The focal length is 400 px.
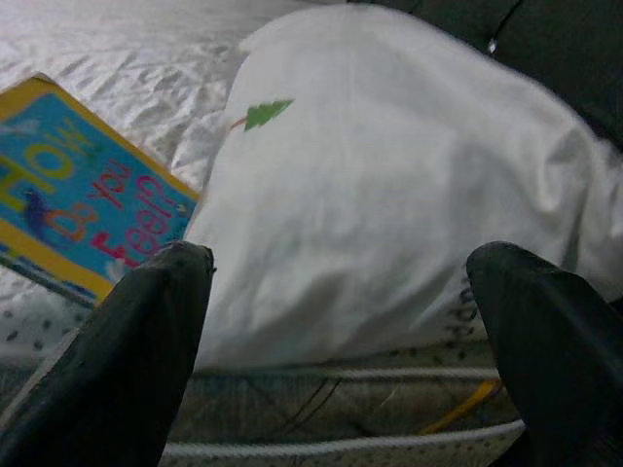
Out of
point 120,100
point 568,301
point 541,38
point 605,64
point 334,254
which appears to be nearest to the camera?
point 568,301

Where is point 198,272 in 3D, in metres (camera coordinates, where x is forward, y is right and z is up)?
(0.088, -0.025, -0.010)

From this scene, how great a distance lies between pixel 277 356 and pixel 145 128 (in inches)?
15.93

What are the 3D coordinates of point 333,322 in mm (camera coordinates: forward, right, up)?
(261, 14, -61)

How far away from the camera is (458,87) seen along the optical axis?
310 mm

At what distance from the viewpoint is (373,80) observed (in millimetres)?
329

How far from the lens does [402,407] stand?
31.0cm

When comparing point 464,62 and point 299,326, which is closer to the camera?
point 299,326

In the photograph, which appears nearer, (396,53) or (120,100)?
(396,53)

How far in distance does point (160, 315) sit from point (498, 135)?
262 millimetres

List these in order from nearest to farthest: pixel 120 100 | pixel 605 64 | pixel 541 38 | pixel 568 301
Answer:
pixel 568 301 → pixel 605 64 → pixel 541 38 → pixel 120 100

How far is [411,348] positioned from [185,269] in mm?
237

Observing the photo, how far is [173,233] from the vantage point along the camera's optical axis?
36.2 centimetres

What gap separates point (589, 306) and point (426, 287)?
0.19 metres

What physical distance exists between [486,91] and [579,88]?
0.12 m

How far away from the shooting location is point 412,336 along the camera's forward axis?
0.897ft

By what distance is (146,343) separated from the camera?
63 mm

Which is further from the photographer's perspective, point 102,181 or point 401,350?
point 102,181

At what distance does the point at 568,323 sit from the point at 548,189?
213 mm

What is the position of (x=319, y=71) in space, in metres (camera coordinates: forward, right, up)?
(0.358, 0.007, 0.144)

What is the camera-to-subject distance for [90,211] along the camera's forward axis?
12.04 inches

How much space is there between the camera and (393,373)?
0.29 meters

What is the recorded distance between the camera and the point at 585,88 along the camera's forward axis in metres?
0.34
